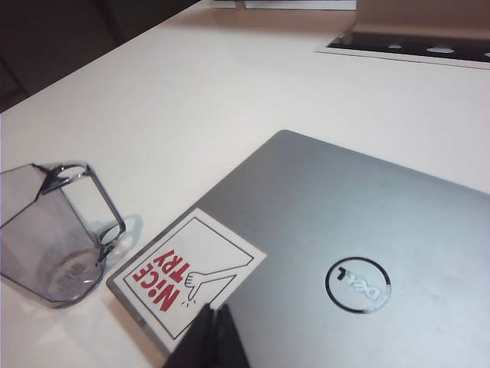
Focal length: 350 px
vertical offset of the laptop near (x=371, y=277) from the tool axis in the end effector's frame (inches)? down by 3.6
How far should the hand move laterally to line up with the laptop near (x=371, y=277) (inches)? right by 3.4
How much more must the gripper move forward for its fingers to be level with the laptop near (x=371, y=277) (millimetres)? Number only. 103
